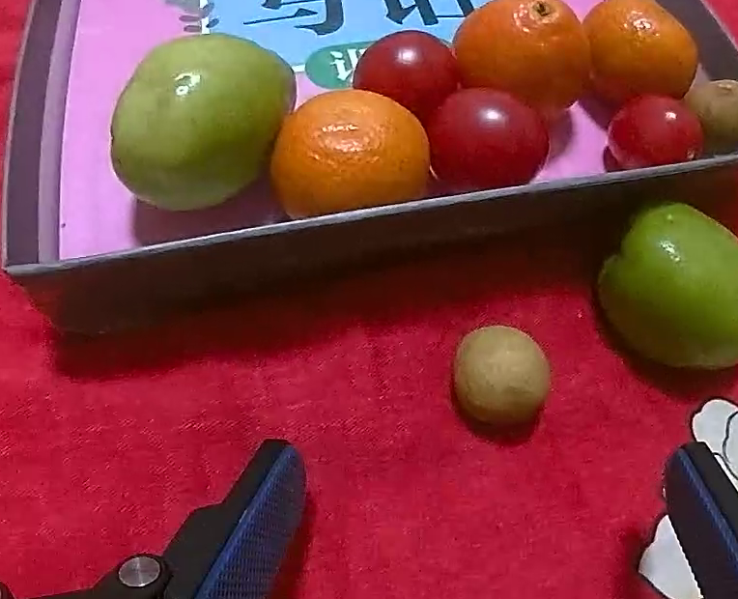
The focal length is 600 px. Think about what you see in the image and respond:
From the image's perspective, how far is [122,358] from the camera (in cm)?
13.8

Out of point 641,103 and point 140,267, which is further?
point 641,103

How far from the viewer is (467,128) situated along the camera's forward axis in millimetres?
144

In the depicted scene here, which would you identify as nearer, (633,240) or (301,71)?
(633,240)

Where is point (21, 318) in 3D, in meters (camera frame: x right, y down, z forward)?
(-0.094, 0.005, 0.140)

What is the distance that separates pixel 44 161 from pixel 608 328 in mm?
166

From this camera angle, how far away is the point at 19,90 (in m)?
0.13

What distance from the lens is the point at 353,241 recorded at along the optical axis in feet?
0.44

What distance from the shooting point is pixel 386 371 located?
0.478ft

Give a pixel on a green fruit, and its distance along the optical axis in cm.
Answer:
(202, 120), 12.6 cm

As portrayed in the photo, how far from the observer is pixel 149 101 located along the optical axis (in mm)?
123

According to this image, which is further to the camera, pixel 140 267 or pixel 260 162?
pixel 260 162

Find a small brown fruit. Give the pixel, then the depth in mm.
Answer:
(723,110), 155 mm

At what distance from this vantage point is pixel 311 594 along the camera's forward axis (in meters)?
0.12

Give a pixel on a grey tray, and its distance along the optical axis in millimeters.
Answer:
(350, 250), 139 millimeters

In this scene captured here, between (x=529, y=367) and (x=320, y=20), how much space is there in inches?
5.29

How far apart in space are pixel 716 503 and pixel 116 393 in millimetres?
130

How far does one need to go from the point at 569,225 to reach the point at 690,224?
0.03 metres

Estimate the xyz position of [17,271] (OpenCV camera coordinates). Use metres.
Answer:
(-0.075, -0.005, 0.110)

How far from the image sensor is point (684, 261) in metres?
0.14
